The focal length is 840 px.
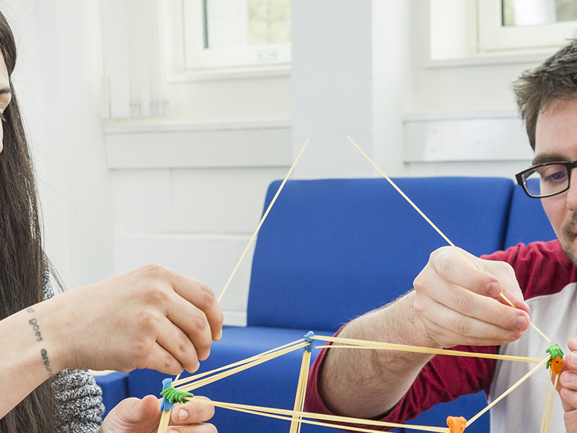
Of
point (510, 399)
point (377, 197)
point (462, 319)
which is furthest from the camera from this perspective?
point (377, 197)

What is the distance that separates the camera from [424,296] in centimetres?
112

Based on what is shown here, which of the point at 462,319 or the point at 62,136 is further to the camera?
the point at 62,136

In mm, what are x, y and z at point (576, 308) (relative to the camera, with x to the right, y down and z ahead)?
(423, 136, 1280)

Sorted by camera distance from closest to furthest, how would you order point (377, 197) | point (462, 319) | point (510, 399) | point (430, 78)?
point (462, 319), point (510, 399), point (377, 197), point (430, 78)

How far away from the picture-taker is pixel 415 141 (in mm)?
2523

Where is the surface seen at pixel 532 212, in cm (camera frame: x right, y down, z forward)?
(56, -1, 201)

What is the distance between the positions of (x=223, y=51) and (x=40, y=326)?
2271 millimetres

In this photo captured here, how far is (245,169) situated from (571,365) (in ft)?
6.44

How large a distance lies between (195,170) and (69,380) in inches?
63.9

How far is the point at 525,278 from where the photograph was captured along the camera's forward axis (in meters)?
1.36

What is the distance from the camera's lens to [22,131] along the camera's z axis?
4.00 feet

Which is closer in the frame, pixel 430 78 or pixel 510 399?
pixel 510 399

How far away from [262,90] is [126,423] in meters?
1.90

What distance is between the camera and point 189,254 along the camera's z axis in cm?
293

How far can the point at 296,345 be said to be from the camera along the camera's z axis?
95cm

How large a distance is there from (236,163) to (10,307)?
1605 mm

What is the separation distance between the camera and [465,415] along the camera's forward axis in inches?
68.9

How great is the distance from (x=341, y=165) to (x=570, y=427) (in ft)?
4.84

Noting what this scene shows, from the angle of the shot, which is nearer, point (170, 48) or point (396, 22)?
point (396, 22)

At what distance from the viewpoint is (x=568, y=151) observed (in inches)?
46.3

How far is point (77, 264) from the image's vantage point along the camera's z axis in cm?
294

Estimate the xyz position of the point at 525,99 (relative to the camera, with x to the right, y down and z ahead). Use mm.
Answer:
(347, -172, 1272)
